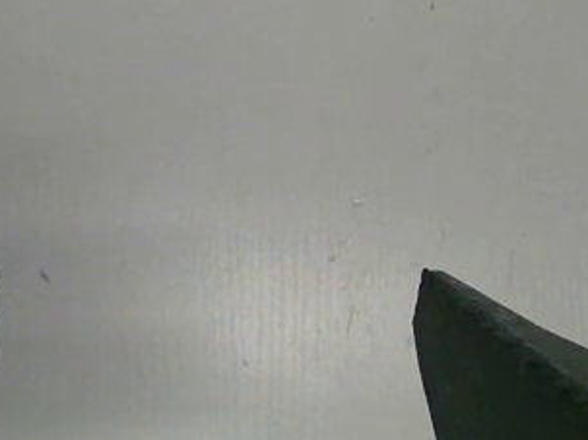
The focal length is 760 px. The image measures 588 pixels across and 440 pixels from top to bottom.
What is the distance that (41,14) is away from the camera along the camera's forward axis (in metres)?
0.305

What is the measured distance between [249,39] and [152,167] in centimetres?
7.1

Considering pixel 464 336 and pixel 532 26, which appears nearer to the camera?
pixel 464 336

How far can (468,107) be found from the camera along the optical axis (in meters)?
0.354

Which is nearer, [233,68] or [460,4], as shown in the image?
[233,68]

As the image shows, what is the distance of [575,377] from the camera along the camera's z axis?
9.5cm

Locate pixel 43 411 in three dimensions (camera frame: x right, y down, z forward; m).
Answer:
(-0.100, 0.076, 0.296)

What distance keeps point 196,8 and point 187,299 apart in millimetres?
124

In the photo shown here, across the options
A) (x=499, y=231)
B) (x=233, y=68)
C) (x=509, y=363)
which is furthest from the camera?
(x=499, y=231)

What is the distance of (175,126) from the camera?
317 millimetres

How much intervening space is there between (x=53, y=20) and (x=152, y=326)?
134 millimetres

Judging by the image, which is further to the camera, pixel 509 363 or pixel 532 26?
pixel 532 26

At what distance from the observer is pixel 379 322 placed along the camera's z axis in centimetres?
33.6

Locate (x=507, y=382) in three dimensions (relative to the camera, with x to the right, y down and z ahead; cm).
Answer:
(2.8, 2.2, 10.6)

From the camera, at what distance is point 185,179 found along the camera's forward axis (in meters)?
0.317

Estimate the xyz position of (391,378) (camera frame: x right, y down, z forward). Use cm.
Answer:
(4.1, 6.8, 33.6)

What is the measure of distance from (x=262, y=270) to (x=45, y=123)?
109 millimetres

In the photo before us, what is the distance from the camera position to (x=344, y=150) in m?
0.337

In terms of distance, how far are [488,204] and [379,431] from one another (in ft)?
0.365

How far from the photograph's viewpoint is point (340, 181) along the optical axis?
33.5 centimetres

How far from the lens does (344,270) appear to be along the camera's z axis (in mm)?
333

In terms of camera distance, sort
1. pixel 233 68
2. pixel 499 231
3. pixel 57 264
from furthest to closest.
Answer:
1. pixel 499 231
2. pixel 233 68
3. pixel 57 264

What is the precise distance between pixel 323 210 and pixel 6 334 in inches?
5.55
